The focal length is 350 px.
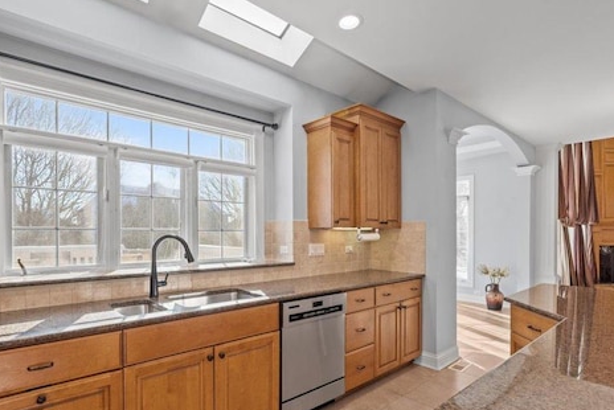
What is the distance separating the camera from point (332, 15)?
232cm

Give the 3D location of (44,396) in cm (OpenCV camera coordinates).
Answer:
(-109, 79, 132)

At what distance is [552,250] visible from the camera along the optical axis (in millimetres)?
5295

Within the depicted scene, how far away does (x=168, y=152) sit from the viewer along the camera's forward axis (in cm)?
271

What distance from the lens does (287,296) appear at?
223 centimetres

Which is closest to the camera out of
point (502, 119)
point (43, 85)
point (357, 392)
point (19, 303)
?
point (19, 303)

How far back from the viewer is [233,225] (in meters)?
3.10

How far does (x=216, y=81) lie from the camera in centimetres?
271

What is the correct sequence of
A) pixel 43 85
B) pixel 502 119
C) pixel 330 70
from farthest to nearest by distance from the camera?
pixel 502 119, pixel 330 70, pixel 43 85

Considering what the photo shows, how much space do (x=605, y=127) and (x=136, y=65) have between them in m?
5.45

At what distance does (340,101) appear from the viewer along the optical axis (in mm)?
3707

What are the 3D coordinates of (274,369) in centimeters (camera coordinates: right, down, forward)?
(-21, 106, 213)

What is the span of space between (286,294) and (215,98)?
1.76 meters

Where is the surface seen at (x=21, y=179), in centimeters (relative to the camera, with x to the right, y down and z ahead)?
(-175, -15, 207)

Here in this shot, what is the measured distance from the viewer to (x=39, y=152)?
7.06 feet

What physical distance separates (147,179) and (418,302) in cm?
265

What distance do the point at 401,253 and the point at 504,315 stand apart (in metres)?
2.87

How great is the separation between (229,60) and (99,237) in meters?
1.65

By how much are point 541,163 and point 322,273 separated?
13.9ft

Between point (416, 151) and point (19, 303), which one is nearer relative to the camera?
point (19, 303)

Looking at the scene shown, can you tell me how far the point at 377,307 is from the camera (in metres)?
2.88

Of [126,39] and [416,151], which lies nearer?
[126,39]

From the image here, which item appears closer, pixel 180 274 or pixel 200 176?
pixel 180 274
